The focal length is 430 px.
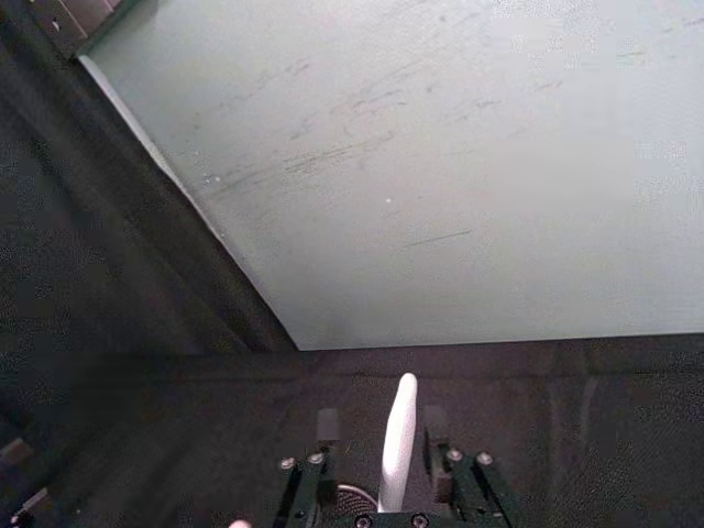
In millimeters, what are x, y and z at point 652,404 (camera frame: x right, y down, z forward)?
(205, 95, 291)

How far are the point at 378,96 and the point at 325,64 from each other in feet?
0.287

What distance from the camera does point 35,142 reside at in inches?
28.94

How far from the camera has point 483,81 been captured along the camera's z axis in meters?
0.536

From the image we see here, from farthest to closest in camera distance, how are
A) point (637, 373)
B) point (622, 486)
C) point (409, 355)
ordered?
point (409, 355) > point (637, 373) > point (622, 486)

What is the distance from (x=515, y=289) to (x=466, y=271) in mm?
84

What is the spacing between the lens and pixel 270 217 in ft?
2.728

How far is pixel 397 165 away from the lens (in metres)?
0.656

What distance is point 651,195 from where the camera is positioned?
543 mm

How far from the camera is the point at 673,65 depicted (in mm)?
454

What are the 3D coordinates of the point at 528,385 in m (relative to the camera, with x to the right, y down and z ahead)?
(0.144, 0.098, 0.352)

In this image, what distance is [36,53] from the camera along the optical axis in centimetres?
71.0

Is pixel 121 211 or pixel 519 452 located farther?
pixel 121 211

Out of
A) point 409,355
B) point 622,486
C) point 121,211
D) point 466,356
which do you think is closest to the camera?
point 622,486

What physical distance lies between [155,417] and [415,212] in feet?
1.577

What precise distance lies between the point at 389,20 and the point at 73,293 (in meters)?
0.716

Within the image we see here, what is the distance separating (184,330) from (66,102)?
0.476 m

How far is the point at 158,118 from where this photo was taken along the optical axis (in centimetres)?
78.4

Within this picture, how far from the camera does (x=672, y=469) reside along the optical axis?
0.260m

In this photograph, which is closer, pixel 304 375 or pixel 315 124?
pixel 304 375

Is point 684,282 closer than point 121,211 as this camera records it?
Yes

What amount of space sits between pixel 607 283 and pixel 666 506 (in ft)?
1.500

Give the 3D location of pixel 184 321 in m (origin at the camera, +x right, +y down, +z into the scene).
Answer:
(-0.355, 0.120, 0.917)
